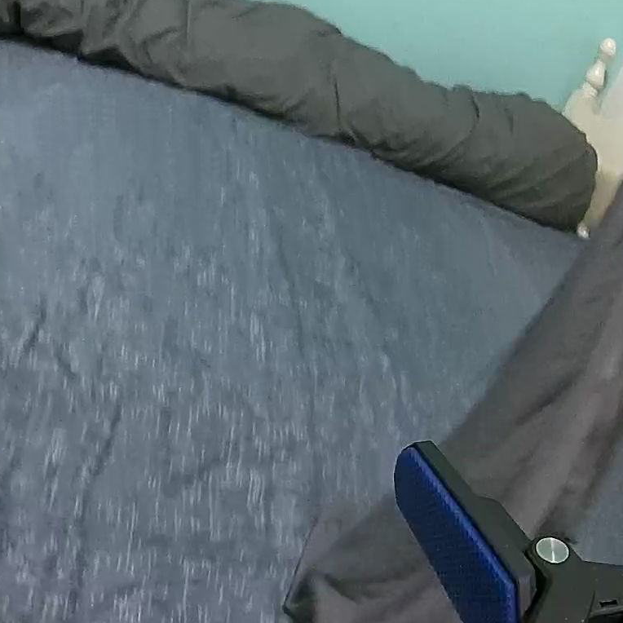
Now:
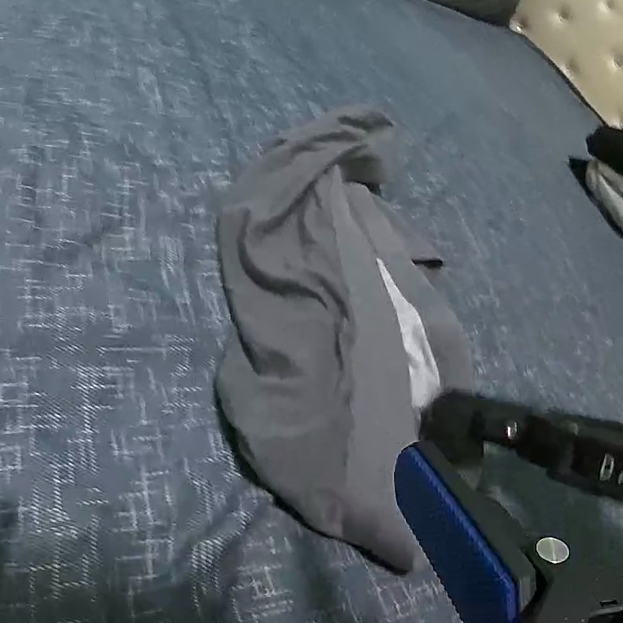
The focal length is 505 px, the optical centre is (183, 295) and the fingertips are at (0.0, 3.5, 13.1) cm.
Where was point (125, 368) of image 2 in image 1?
[213, 565]
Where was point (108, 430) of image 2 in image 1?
[197, 604]
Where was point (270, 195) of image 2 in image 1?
[334, 450]
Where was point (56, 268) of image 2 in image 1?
[178, 489]
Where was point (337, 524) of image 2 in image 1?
out of view
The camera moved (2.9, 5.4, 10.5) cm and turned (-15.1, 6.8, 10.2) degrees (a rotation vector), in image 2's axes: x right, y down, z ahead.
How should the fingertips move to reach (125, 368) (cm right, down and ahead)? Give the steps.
In image 1: (213, 565)
Lens distortion: too large to triangulate
Depth ≈ 19.1 cm
Right of the camera = (x - centre x) * depth / focal length = (125 - 183) * 19.1 / 505 = -2.2 cm
Down from the camera = (y - centre y) * depth / focal length = (368 - 295) * 19.1 / 505 = 2.8 cm
From the fingertips = (right, down, depth) - fingertips = (-2.2, 2.8, 19.1) - (0.0, 3.5, 13.1) = (-2.2, -0.7, 6.0) cm
Would closing now pinch that exact spot? no
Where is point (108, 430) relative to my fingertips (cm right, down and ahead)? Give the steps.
In image 1: (197, 604)
Lens distortion: too large to triangulate
Depth ≈ 17.5 cm
Right of the camera ≈ -2.7 cm
Down from the camera ≈ 4.9 cm
From the fingertips = (right, down, depth) - fingertips = (-2.7, 4.9, 17.5) - (0.0, 3.5, 13.1) = (-2.7, 1.4, 4.4) cm
Would closing now pinch that exact spot? no
